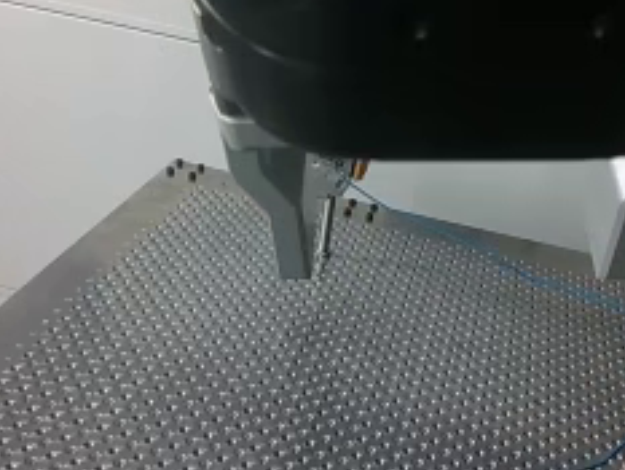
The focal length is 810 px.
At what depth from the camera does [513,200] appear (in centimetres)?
149.7

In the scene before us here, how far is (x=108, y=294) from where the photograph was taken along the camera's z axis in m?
0.834

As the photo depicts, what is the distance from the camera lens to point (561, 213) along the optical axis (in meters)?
1.479

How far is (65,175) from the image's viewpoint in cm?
176.3

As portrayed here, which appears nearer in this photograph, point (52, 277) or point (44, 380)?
point (44, 380)

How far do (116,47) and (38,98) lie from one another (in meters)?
0.218

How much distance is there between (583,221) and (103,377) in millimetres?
1028

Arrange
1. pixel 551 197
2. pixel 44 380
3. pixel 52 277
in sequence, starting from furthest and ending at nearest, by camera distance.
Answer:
pixel 551 197 → pixel 52 277 → pixel 44 380

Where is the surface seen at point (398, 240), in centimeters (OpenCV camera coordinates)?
(10.6, 0.7, 100.4)

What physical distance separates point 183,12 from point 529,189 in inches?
29.82

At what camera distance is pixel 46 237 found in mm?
1856

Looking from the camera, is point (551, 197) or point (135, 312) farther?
point (551, 197)

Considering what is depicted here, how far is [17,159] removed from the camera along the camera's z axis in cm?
177.8

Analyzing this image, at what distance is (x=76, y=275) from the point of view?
2.811 feet

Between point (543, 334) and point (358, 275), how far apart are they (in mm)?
215

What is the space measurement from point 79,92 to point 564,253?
3.454 feet

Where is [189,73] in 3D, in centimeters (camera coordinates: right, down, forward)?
(-23.2, -30.5, 157.5)

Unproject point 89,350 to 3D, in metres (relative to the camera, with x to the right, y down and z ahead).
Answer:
(-0.197, 0.103, 0.752)

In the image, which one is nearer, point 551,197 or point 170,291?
point 170,291

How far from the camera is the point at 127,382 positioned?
28.35 inches

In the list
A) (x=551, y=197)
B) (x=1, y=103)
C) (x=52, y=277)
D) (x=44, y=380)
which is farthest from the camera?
(x=1, y=103)

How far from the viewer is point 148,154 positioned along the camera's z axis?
66.21 inches

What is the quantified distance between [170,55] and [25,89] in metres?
0.331
